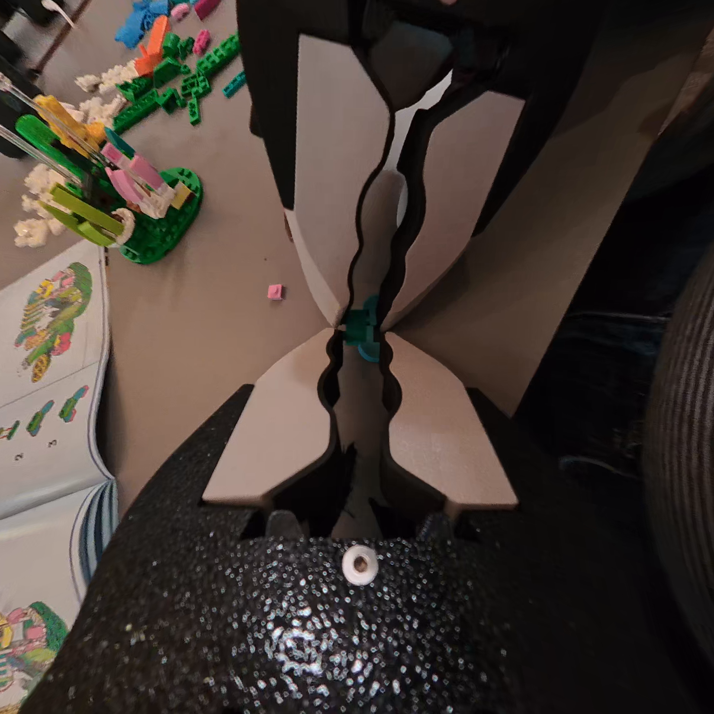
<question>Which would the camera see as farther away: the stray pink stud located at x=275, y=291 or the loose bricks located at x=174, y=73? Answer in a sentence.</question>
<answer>The loose bricks lie farther out.</answer>
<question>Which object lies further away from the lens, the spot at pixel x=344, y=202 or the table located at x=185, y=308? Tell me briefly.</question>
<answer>The table located at x=185, y=308, by depth.</answer>
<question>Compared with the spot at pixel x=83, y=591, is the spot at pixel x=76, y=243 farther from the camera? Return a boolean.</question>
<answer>True</answer>
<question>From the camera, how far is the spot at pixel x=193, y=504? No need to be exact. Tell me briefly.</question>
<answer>Estimated at 0.06 m.</answer>
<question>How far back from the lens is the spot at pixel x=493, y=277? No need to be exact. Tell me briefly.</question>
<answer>Estimated at 0.14 m.</answer>
